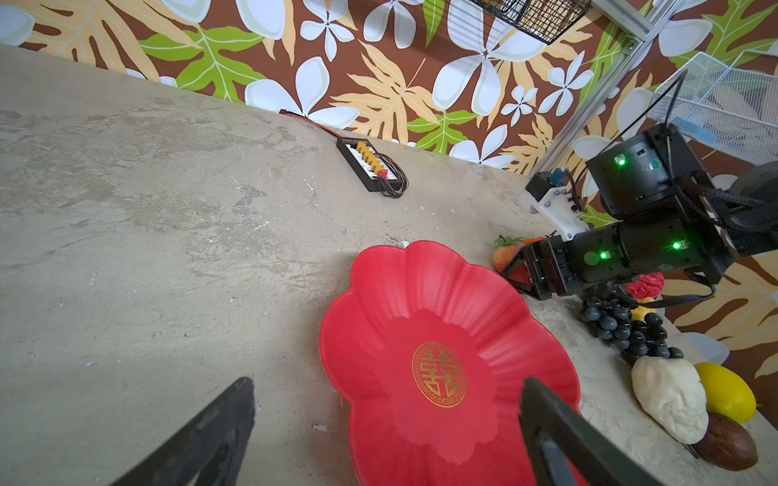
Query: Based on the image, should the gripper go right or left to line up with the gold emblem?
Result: right
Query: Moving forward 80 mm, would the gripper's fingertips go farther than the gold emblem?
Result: Nope.
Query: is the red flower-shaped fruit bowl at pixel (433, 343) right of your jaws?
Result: Yep.
